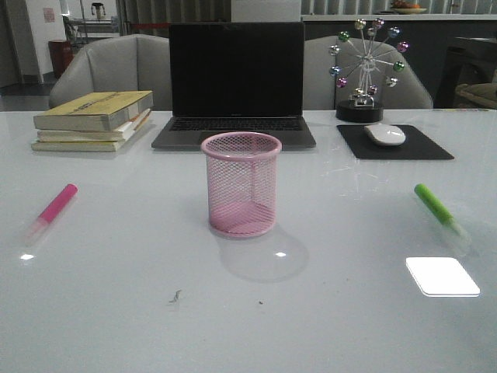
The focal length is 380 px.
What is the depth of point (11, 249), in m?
0.416
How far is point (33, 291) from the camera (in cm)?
35.3
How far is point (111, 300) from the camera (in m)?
0.344
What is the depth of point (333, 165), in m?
0.631
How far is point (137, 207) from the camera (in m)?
0.506
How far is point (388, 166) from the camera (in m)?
0.630
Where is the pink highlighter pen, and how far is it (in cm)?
(67, 193), 51.2 cm
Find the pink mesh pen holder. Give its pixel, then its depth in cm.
(242, 165), 39.3 cm
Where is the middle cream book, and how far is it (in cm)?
(120, 134), 69.6 cm
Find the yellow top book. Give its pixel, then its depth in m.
(95, 113), 0.694 m
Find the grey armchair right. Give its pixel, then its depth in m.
(336, 69), 1.144 m
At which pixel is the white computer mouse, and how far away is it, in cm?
(383, 134), 70.2 cm
